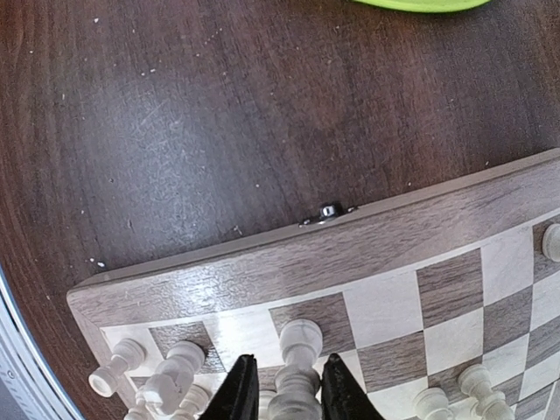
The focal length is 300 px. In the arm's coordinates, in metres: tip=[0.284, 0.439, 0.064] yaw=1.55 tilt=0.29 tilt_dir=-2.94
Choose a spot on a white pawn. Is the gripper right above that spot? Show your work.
White pawn: at (129, 354)
Spot straight below the gripper: (289, 366)
Offset right in the picture: about -0.080 m
Offset up in the picture: about -0.019 m (measured parallel to the ground, though from here the point appears above the landing spot)
Picture right, in the arm's axes = (cos(yaw), sin(yaw)) = (cos(1.55), sin(1.55)) = (0.021, 1.000)
Picture up, in the arm's axes = (-sin(yaw), cos(yaw)) = (-1.000, 0.021)
Move = offset right * picture right + offset up * picture up = -0.080 * (0.021, 1.000) + (-0.019) * (-1.000, 0.021) = (0.017, -0.080) m
New position = tip + move = (0.284, 0.439) + (0.017, -0.080) = (0.301, 0.359) m
Distance to move = sqrt(0.017^2 + (-0.080)^2) = 0.082 m
Lined up (within 0.02 m)? 0.082 >= 0.02, so no
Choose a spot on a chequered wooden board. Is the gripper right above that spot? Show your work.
Chequered wooden board: at (407, 327)
Spot straight below the gripper: (289, 366)
Offset right in the picture: about 0.049 m
Offset up in the picture: about -0.001 m
Picture right, in the arm's axes = (cos(yaw), sin(yaw)) = (cos(1.55), sin(1.55)) = (0.021, 1.000)
Picture up, in the arm's axes = (-sin(yaw), cos(yaw)) = (-1.000, 0.021)
Move = offset right * picture right + offset up * picture up = 0.049 * (0.021, 1.000) + (-0.001) * (-1.000, 0.021) = (0.002, 0.049) m
New position = tip + move = (0.284, 0.439) + (0.002, 0.049) = (0.286, 0.488) m
Distance to move = sqrt(0.002^2 + 0.049^2) = 0.049 m
Lined up (within 0.02 m)? 0.049 >= 0.02, so no
